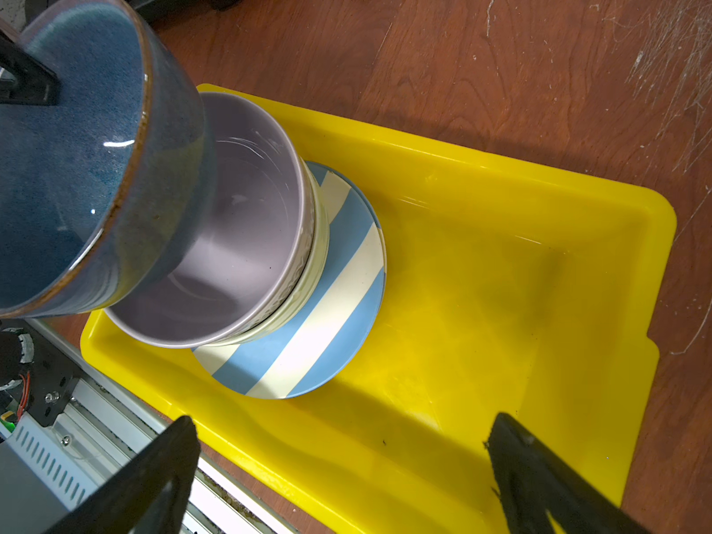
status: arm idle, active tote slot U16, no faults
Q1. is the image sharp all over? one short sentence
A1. Mostly sharp, but the dark gripper parts at the bottom edge are blurry.

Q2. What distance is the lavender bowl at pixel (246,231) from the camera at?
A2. 22.8 centimetres

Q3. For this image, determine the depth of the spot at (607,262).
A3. 20.4 centimetres

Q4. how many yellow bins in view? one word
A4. One

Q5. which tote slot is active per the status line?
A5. Slot U16

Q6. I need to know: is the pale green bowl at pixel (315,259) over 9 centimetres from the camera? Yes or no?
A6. yes

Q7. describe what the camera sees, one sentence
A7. A blue bowl with a brown rim is held above a yellow bin on a wood-look surface, with stacked bowls and a blue and white striped plate in the bin.

